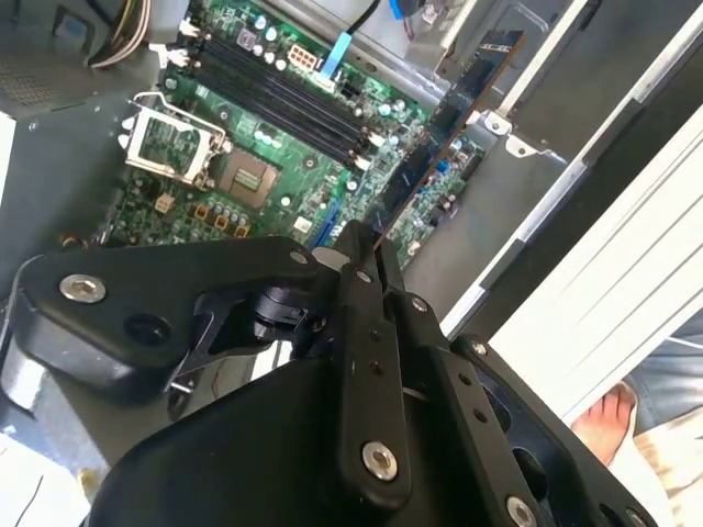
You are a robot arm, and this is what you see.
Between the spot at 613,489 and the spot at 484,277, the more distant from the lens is the spot at 484,277.
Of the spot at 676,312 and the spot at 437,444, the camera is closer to the spot at 437,444.
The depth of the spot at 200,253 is 9.3 cm.
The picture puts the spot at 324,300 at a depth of 11.1 cm.
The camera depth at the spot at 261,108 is 32.8 cm.
